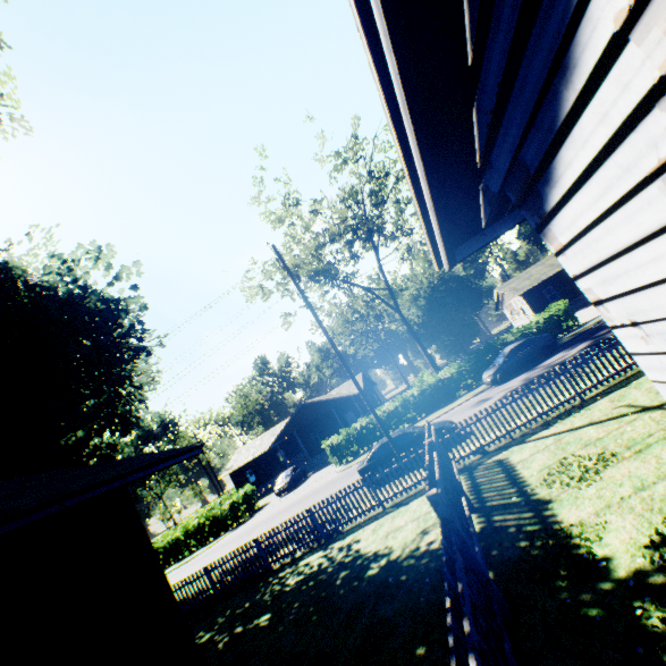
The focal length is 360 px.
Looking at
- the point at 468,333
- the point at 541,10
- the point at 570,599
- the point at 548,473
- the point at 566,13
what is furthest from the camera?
the point at 468,333

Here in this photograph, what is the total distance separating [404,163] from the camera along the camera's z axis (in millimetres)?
2848

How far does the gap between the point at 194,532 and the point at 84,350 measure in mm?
23047

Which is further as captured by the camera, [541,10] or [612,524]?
[612,524]

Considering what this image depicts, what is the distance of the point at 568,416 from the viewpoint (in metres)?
10.8

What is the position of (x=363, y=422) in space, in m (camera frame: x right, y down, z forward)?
(2.53, 7.31, 29.37)

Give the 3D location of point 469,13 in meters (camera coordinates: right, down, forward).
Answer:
(0.79, -1.86, 2.12)

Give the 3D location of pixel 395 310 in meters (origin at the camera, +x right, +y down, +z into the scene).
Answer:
(5.60, -2.00, 32.28)

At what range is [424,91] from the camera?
2443 millimetres

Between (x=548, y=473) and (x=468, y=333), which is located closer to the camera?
(x=548, y=473)

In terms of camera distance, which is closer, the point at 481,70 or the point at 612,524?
the point at 481,70

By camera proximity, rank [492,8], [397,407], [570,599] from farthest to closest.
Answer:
1. [397,407]
2. [570,599]
3. [492,8]

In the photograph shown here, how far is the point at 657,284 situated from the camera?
1.99 meters

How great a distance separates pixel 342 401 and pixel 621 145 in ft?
124

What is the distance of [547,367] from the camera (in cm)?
1936

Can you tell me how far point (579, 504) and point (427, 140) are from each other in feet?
23.4

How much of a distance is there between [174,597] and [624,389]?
12209 mm

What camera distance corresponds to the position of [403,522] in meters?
10.6

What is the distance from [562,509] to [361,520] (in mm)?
7898

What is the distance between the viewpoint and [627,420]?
849 centimetres

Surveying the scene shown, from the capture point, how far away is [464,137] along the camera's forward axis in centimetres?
289

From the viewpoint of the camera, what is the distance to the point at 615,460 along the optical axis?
722 cm

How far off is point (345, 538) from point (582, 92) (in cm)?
1325
